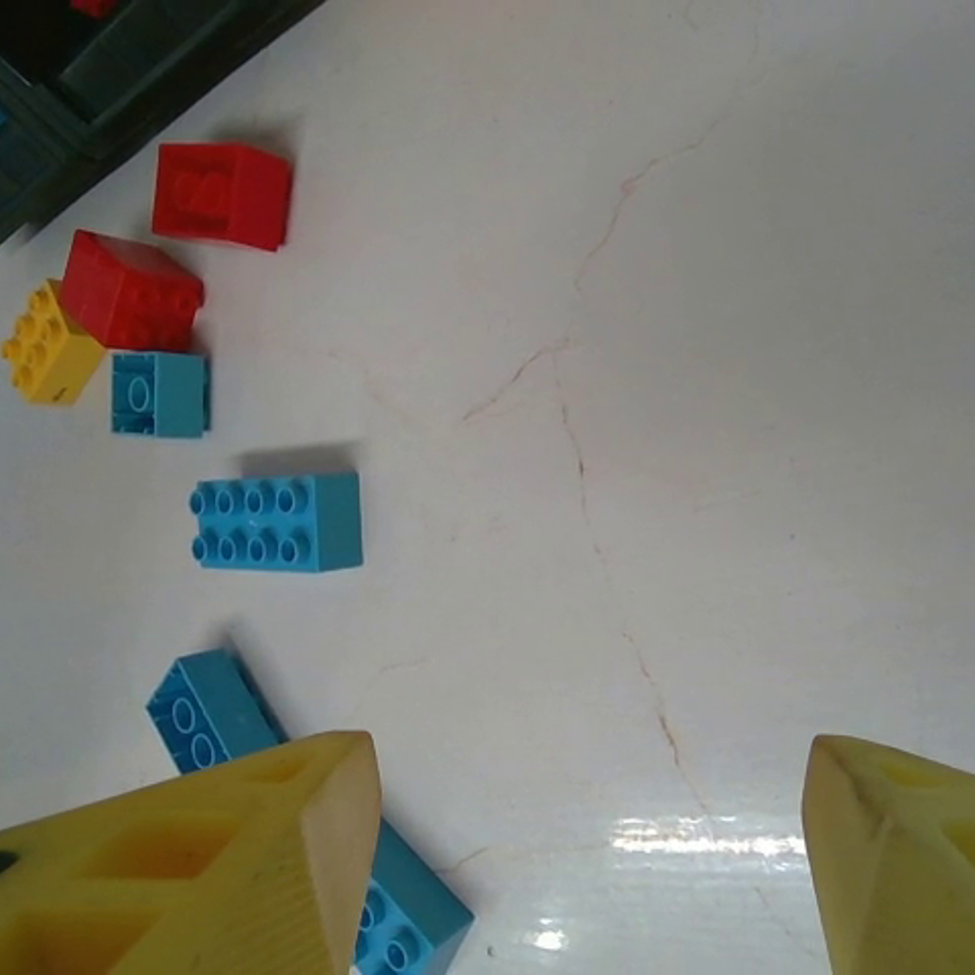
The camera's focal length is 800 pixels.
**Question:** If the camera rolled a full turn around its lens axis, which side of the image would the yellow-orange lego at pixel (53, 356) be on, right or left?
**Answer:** left

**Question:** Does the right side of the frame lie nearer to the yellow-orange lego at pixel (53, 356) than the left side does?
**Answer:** no

